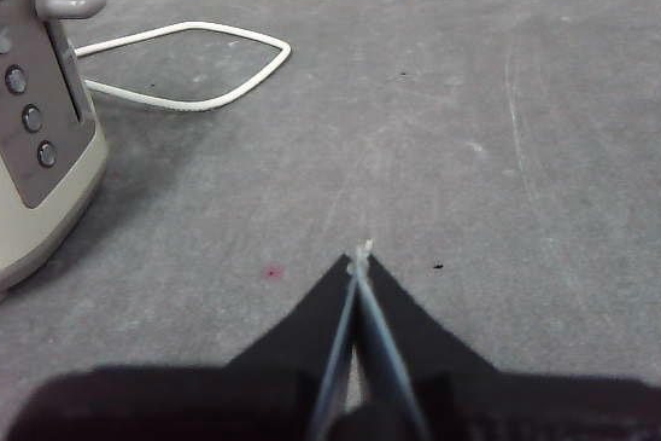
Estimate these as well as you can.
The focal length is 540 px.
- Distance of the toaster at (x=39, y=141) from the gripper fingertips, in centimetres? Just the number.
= 21.7
